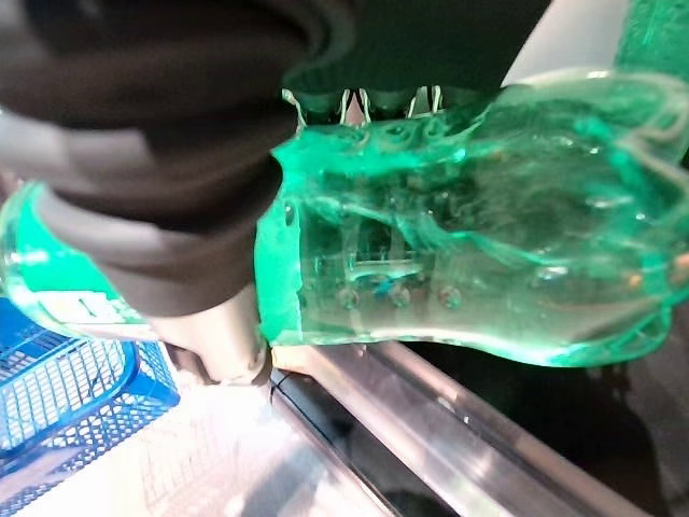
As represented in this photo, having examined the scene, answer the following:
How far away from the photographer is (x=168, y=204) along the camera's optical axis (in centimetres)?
5.7

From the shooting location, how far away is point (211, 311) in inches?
3.53

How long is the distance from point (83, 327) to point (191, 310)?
71 millimetres

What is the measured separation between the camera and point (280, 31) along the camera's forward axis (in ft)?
0.167

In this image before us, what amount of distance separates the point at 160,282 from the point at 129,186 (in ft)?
0.097

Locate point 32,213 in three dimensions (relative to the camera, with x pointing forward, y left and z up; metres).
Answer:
(0.117, 0.102, 0.021)

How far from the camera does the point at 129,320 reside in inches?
4.73

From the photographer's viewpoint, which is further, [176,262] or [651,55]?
[651,55]

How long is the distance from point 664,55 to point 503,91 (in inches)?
3.62

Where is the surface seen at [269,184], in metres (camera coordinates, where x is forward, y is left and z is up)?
(0.067, 0.012, 0.018)

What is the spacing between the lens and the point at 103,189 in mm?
52

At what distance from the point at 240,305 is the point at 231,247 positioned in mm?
30

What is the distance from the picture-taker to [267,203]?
0.228 feet

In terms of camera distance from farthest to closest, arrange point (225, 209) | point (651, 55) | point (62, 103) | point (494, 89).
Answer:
point (651, 55)
point (494, 89)
point (225, 209)
point (62, 103)

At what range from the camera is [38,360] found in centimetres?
58.1

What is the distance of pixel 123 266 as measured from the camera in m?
0.067

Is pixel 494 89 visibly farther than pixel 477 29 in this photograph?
Yes
